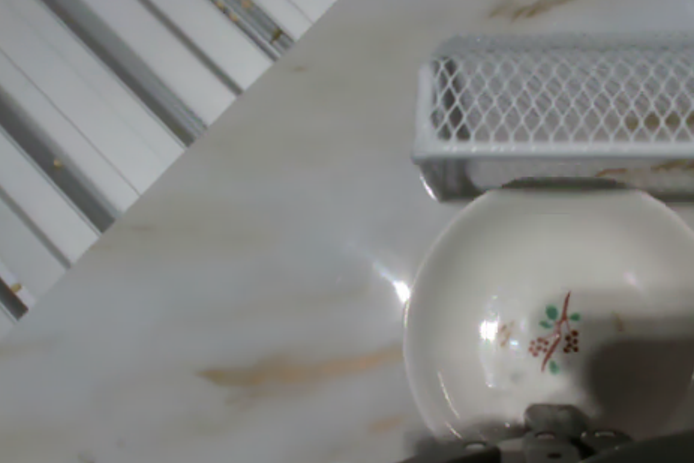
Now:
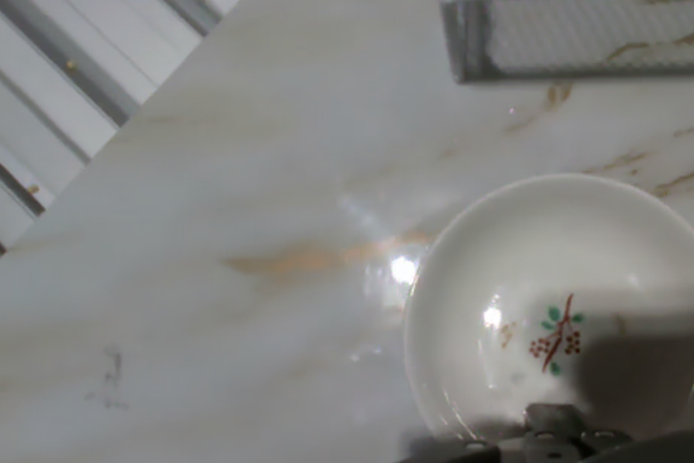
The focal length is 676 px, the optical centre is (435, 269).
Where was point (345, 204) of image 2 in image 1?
[322, 318]
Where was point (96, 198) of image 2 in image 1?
[76, 304]
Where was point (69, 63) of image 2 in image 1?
[55, 162]
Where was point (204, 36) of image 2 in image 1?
[189, 145]
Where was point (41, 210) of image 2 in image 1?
[22, 313]
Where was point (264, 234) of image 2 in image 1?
[241, 346]
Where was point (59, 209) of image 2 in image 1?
[39, 313]
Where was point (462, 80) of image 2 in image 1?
[441, 198]
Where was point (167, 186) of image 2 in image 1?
[146, 294]
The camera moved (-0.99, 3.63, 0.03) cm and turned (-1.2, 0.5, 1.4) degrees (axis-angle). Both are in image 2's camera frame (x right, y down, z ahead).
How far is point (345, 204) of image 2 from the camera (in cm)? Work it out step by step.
In image 1: (322, 318)
Lens distortion: small
Without the rotation = (322, 318) rotated by (1.2, -0.5, -1.4) degrees = (317, 307)
Disparity in y = 307 - 204 = 103 px
Pixels from centre = 307 - 269 = 38 px
Depth = (focal length · move down - pixels from centre · move ahead) / disparity = (676 · 3.63 - 38 · 0.03) / 103 = (2453.88 - 1.14) / 103 = 2452.74 / 103 = 23.8 cm
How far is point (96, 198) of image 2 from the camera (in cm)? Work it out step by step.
In image 1: (76, 304)
Lens distortion: small
Without the rotation = (76, 304) rotated by (1.2, -0.5, -1.4) degrees = (70, 299)
Disparity in y = 299 - 198 = 101 px
Pixels from centre = 299 - 269 = 30 px
Depth = (focal length · move down - pixels from centre · move ahead) / disparity = (676 · 3.63 - 30 · 0.03) / 101 = (2453.88 - 0.9) / 101 = 2452.98 / 101 = 24.3 cm
